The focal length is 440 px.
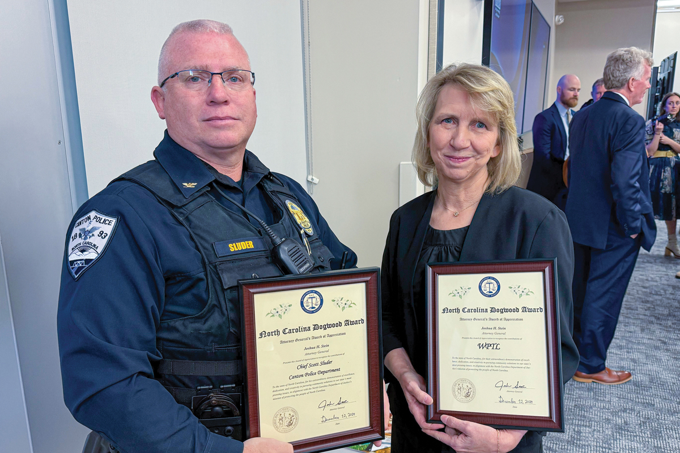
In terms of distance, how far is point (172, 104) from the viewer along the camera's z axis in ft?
3.43

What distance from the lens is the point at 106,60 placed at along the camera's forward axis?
132 centimetres

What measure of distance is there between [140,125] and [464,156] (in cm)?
104

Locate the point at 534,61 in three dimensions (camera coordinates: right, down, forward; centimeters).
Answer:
(204, -173, 465)

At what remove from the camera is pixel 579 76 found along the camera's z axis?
298 inches

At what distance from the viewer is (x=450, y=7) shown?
2424mm

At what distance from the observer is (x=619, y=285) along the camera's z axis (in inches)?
104

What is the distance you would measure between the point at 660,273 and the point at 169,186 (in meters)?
5.26

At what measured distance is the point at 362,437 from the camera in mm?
964

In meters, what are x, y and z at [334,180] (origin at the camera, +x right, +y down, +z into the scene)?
(-0.03, -0.26, 2.56)

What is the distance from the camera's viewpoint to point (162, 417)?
0.83 metres

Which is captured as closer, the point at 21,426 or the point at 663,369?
the point at 21,426

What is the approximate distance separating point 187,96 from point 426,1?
170cm

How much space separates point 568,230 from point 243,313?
2.64 feet

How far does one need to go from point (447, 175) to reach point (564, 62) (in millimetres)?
7799

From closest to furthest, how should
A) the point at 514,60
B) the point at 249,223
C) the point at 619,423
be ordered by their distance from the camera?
1. the point at 249,223
2. the point at 619,423
3. the point at 514,60

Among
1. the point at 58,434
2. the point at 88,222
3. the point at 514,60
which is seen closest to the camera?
the point at 88,222

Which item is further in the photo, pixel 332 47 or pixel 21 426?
pixel 332 47

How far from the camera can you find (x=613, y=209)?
258 centimetres

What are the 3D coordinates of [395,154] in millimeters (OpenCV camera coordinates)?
(301, -390, 2396)

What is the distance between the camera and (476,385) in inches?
38.0

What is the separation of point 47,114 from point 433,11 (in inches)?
73.3
